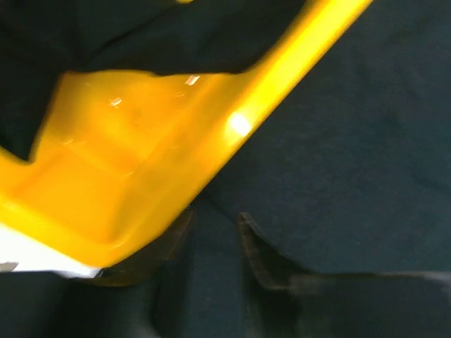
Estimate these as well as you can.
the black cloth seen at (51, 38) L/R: left
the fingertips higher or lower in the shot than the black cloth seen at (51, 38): lower
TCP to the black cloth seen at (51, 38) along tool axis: 22 mm
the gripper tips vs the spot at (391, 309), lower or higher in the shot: higher
